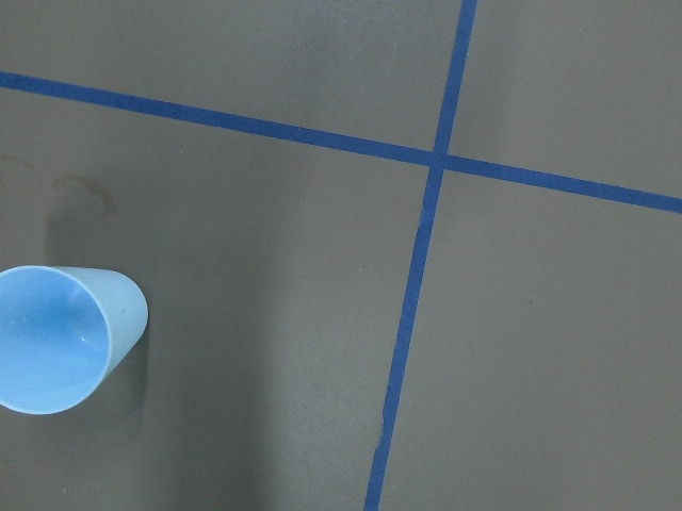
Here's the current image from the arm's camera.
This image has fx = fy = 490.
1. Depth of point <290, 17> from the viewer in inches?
12.7
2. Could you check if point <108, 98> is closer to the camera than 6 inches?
nope
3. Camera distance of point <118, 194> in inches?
12.9
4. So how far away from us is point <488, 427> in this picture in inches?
13.7
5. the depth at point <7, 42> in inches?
12.5
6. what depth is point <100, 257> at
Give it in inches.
13.0
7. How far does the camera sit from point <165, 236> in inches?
13.0
